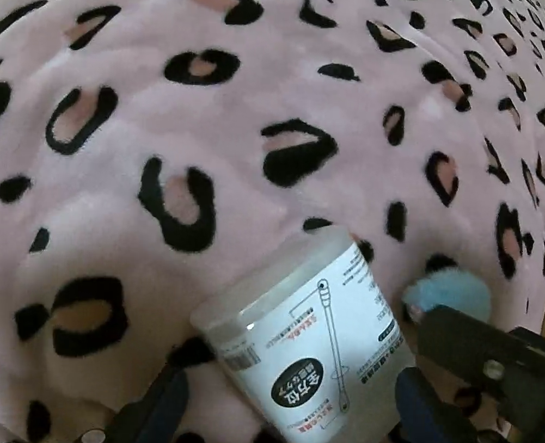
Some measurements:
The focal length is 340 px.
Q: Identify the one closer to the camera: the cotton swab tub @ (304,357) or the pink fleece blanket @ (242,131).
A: That would be the cotton swab tub.
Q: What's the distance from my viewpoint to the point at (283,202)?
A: Looks like 13.2 cm.
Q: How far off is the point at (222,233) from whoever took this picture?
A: I'd estimate 12.4 cm.
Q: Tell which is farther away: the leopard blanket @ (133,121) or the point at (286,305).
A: Looks like the leopard blanket @ (133,121).
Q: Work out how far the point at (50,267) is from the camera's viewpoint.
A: That's 10.1 cm.
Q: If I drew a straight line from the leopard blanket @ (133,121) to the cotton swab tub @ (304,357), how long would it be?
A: Roughly 10.4 cm in a straight line.
